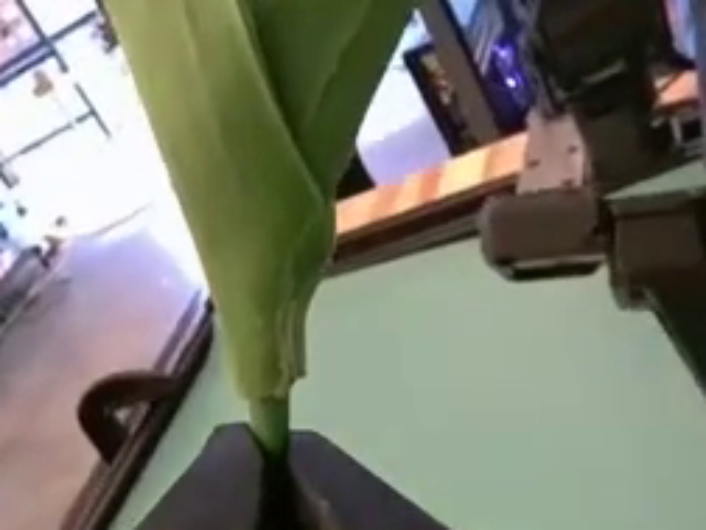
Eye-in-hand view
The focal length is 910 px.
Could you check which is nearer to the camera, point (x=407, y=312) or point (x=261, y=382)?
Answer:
point (x=261, y=382)
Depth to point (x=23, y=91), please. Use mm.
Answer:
approx. 4575 mm
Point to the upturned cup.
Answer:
I don't see any upturned cup in this image.
